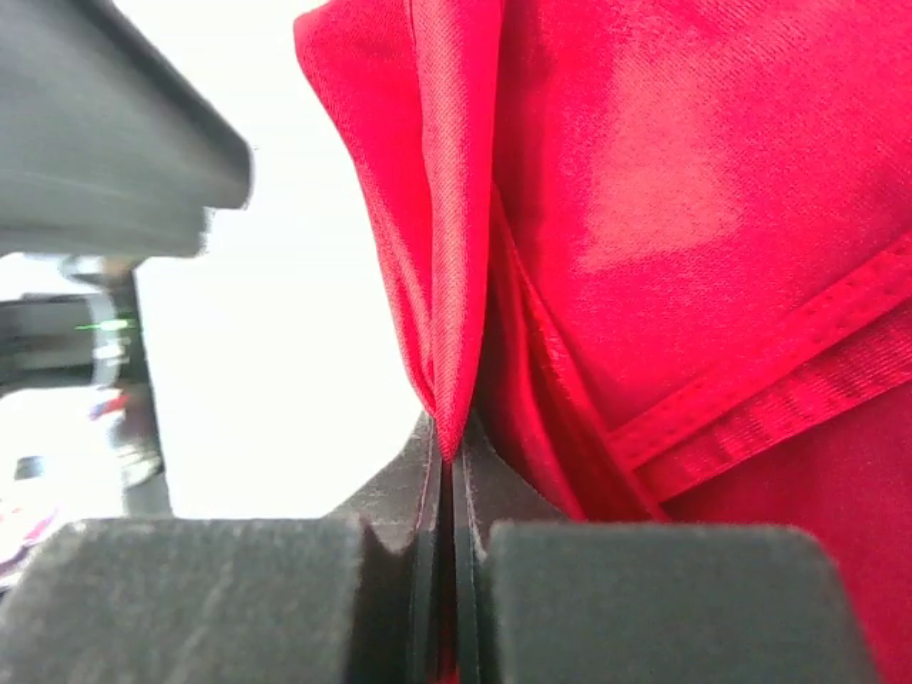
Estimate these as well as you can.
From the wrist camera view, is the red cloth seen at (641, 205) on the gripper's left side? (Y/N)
N
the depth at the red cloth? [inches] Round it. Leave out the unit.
4
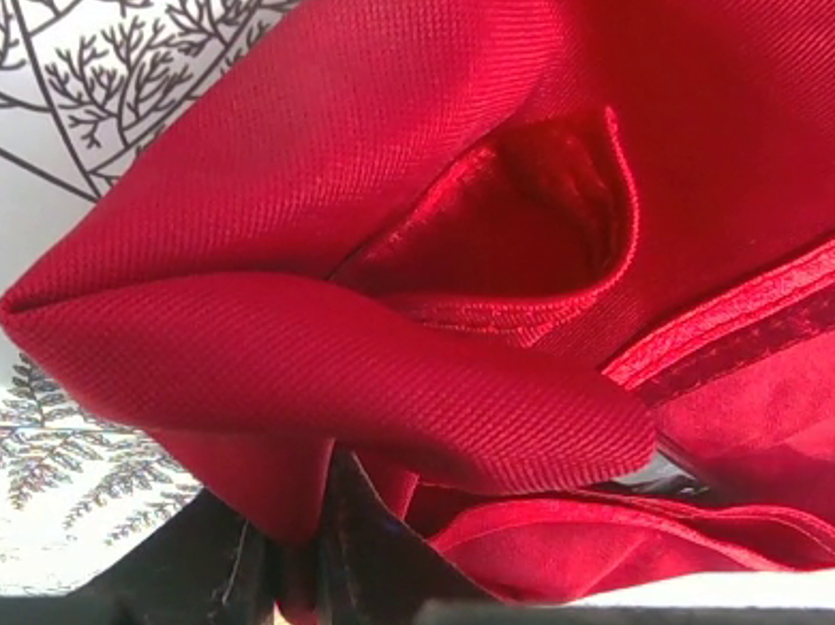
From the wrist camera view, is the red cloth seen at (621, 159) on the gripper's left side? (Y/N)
N
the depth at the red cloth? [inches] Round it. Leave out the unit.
4
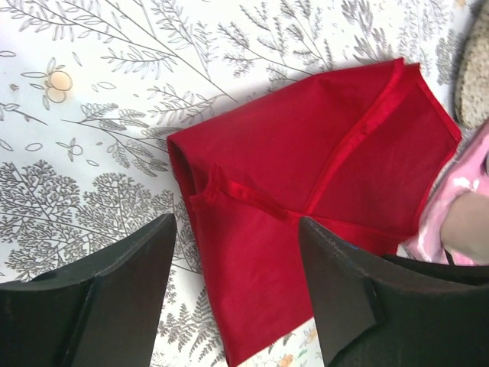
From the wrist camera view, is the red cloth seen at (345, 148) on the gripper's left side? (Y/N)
N
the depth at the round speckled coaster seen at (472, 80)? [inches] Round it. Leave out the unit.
13
